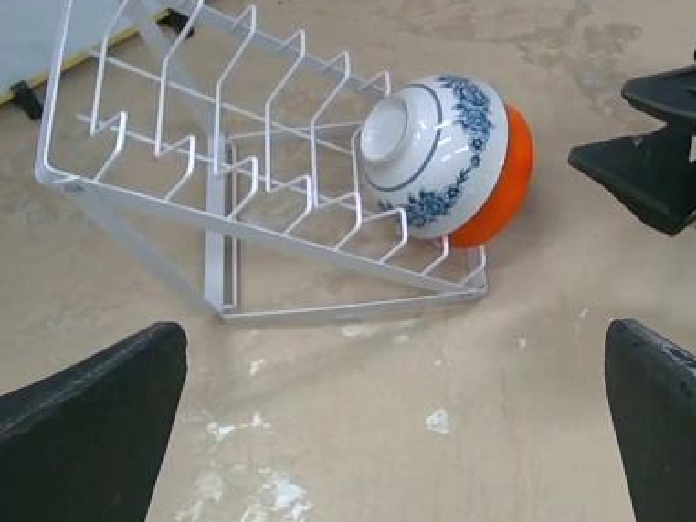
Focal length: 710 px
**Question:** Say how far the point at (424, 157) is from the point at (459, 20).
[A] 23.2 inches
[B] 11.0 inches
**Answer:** [B]

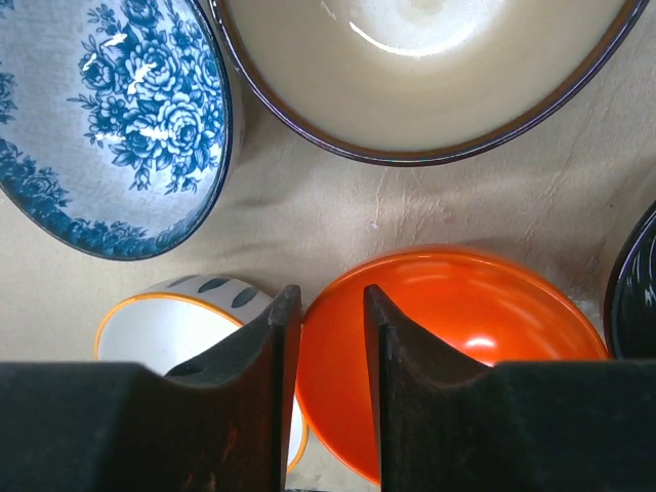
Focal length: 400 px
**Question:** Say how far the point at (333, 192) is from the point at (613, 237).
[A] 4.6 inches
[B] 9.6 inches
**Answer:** [A]

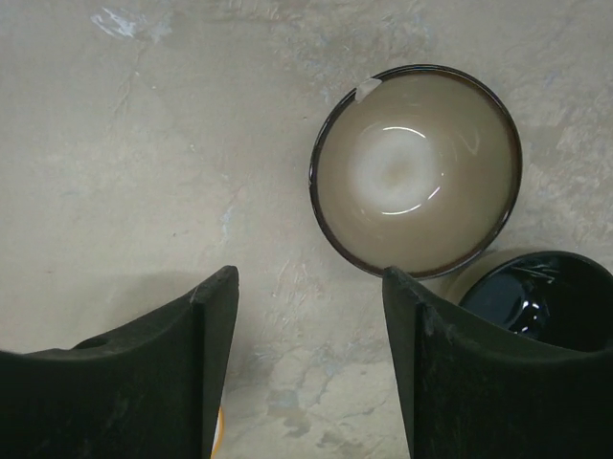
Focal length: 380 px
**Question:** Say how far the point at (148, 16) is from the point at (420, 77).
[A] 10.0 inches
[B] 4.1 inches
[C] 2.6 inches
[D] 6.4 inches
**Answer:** [D]

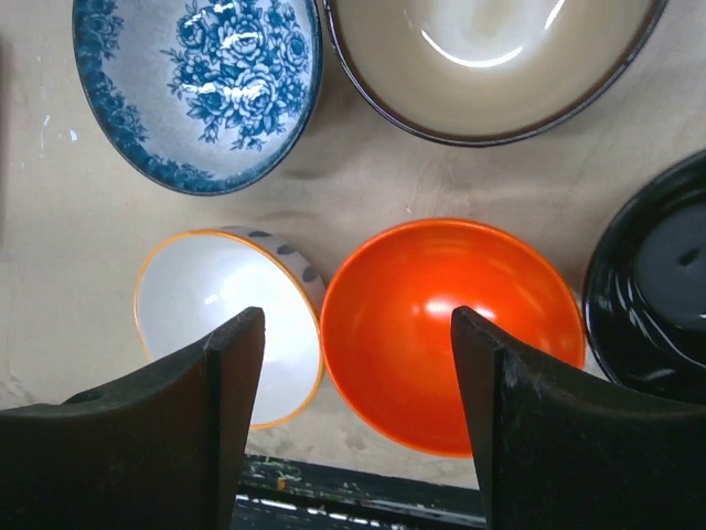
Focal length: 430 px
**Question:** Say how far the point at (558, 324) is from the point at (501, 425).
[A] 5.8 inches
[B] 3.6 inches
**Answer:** [B]

